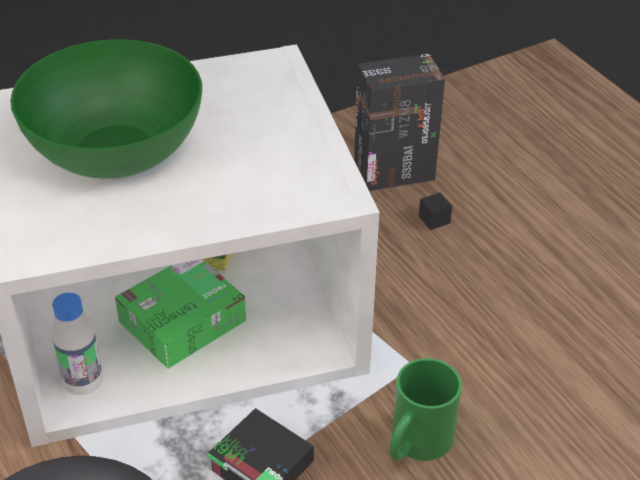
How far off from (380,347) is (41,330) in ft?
1.299

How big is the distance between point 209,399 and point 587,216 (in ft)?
1.898

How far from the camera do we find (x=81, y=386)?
1.224m

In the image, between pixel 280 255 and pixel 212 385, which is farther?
pixel 280 255

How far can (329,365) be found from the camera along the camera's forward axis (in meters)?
1.268

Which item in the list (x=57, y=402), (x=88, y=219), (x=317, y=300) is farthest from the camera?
(x=317, y=300)

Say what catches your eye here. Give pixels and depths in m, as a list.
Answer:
- box (260, 451): 1.167 m
- block (435, 211): 1.446 m

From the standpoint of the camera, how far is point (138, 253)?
107.0cm

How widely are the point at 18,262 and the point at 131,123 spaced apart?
0.228 metres

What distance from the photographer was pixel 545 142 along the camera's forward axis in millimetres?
1604

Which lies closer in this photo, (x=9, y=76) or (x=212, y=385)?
(x=212, y=385)

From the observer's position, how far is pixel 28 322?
1.260 meters

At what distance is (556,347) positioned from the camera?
1.316 meters

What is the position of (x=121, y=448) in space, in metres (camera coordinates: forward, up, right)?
(1.203, -0.224, -0.213)

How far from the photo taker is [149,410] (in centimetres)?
121.9

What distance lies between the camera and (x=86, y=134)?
1.199 metres

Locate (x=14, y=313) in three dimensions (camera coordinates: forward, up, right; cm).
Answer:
(106.9, -7.0, -29.2)

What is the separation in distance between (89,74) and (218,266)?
0.294 m
